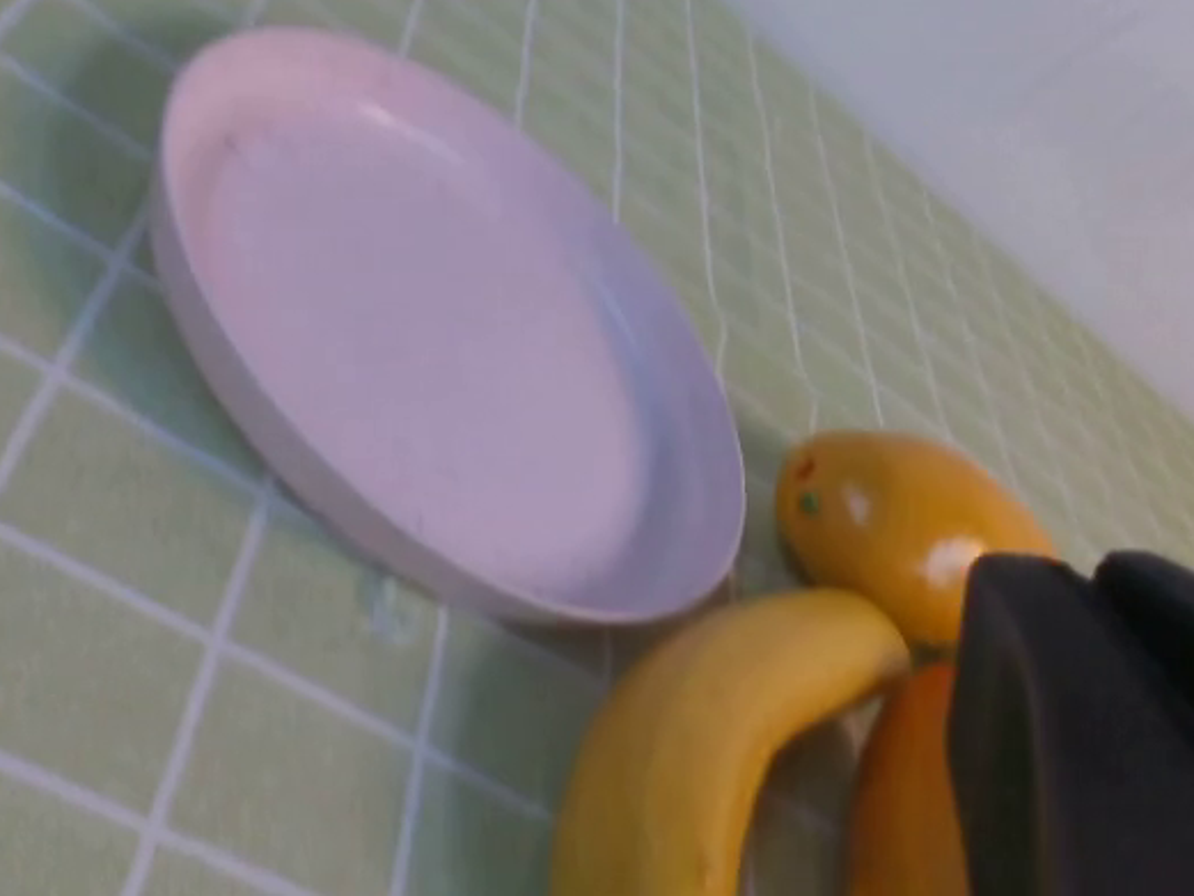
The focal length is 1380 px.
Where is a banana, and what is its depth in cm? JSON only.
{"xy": [690, 725], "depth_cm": 27.4}
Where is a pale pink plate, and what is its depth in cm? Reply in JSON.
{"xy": [415, 312], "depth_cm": 35.8}
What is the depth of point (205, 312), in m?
0.275
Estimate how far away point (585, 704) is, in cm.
31.2
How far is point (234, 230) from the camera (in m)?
0.327
